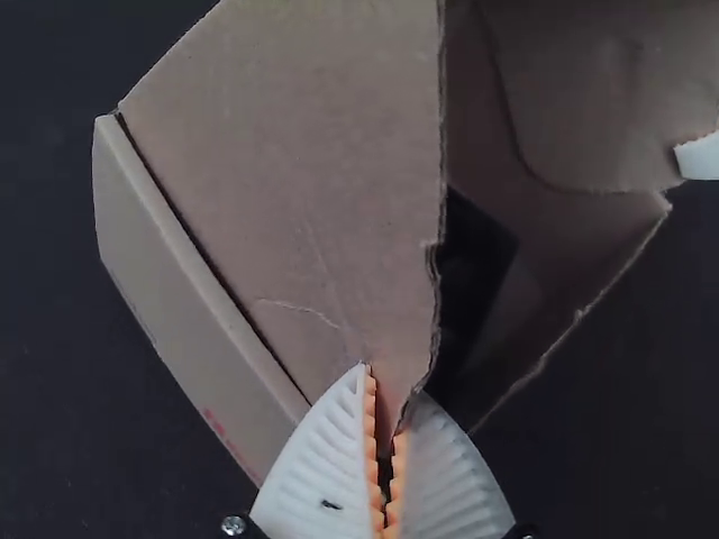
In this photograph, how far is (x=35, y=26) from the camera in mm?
302

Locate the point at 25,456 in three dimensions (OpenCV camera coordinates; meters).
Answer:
(-0.140, 0.068, 0.190)

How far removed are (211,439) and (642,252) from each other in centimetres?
26.6

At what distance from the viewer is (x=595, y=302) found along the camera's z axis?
314mm

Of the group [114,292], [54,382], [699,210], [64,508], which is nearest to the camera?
[64,508]

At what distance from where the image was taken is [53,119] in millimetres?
271

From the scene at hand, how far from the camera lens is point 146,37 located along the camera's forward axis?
31.9 cm

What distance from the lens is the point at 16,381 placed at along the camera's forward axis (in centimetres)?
20.4

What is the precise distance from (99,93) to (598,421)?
0.31 m

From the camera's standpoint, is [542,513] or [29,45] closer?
[542,513]

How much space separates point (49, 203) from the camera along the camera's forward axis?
0.812 feet

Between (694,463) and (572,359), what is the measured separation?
0.313 ft

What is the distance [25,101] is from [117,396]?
18.1cm

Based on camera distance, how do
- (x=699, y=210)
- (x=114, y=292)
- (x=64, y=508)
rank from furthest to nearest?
(x=699, y=210), (x=114, y=292), (x=64, y=508)

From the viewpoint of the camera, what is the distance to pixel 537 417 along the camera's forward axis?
269mm

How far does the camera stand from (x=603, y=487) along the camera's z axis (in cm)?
25.8

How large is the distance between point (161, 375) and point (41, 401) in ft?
0.18

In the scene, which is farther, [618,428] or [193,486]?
[618,428]

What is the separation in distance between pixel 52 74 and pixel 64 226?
4.41 inches

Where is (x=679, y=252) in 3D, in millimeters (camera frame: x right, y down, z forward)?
(188, -18, 360)

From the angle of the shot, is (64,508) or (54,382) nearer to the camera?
(64,508)

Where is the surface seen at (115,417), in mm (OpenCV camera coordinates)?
(-104, 52, 212)

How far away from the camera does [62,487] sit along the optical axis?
190 mm
